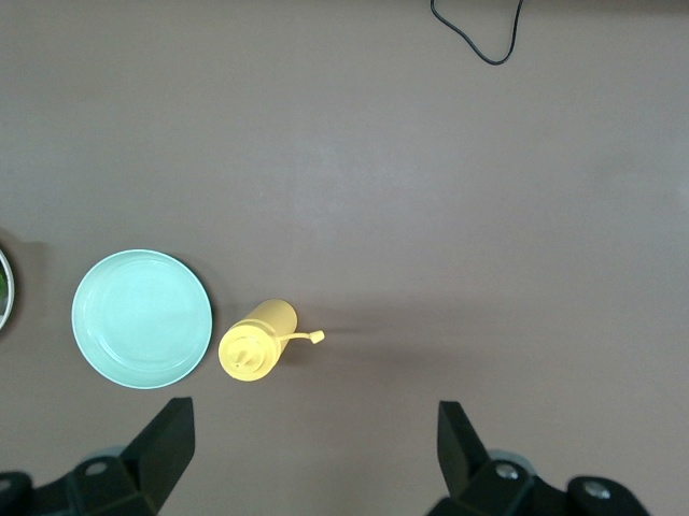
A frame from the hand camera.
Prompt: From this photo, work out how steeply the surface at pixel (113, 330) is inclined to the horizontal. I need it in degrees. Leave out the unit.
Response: 3

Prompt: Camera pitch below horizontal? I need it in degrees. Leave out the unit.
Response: 86

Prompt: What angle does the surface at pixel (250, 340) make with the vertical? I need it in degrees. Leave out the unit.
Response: 74

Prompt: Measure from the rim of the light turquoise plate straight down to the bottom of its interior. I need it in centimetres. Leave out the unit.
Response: 1.6

